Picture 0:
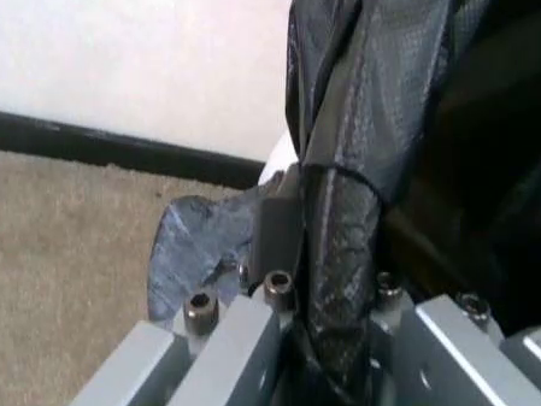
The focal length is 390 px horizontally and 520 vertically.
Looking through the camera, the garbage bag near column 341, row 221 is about 92 millimeters away.
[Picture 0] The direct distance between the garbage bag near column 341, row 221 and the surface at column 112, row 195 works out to 553 millimeters.
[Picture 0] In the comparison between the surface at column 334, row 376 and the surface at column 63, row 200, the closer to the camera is the surface at column 334, row 376.
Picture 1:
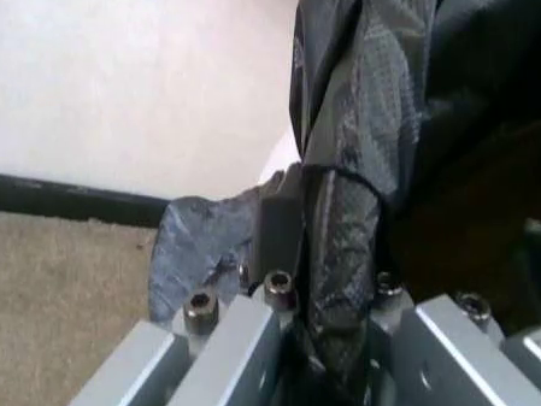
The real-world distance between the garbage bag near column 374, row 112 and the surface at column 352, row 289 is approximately 32 millimeters.
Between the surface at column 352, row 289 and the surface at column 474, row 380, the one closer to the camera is the surface at column 474, row 380.
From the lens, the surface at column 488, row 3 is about 102 millimeters away.
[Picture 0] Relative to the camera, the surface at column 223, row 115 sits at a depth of 573 millimeters.
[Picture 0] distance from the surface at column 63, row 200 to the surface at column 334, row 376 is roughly 558 millimeters
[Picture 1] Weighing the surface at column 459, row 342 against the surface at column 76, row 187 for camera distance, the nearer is the surface at column 459, row 342.
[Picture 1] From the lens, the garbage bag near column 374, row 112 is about 93 millimeters away.
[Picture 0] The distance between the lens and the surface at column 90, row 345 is 478 millimeters.
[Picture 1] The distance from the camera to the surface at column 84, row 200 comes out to 587 millimeters.
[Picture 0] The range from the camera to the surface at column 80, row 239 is 537 millimeters.
